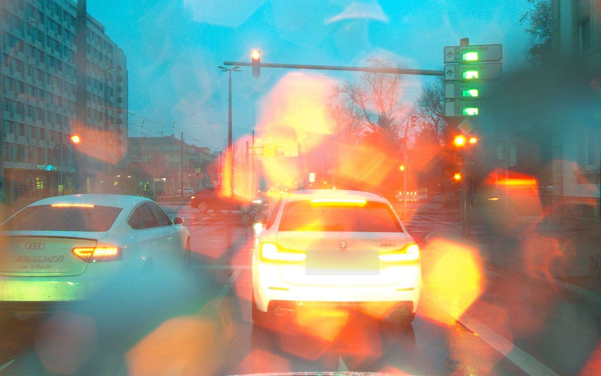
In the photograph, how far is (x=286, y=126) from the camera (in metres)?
69.1

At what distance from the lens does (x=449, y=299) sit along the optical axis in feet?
15.8

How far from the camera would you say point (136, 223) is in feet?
18.4

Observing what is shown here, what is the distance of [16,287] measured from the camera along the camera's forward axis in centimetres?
493

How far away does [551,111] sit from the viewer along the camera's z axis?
15.7 metres

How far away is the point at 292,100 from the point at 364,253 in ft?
213

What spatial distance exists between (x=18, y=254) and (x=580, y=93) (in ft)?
57.4

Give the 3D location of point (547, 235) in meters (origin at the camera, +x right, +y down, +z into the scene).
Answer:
(7.52, 1.48, 15.68)

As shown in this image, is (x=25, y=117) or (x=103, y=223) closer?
(x=103, y=223)

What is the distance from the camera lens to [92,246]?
5.10 meters

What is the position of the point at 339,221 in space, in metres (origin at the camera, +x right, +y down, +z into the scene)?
(0.33, 0.34, 4.92)

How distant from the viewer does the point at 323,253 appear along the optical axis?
4900 millimetres

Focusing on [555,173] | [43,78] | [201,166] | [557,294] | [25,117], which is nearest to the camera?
[557,294]

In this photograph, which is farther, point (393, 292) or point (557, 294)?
point (557, 294)

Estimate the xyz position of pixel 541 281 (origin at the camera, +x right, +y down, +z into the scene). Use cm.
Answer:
(391, 153, 838)

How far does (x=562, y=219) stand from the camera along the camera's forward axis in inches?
713

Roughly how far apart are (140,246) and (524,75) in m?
14.0

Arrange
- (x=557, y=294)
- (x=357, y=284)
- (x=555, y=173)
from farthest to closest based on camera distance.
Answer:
(x=555, y=173), (x=557, y=294), (x=357, y=284)

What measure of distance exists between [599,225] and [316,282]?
14.4 metres

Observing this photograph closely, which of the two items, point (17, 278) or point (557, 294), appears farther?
point (557, 294)

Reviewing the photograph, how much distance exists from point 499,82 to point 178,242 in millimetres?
12435

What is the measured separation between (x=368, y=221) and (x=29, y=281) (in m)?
3.36

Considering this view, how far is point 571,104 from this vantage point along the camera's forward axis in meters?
17.7
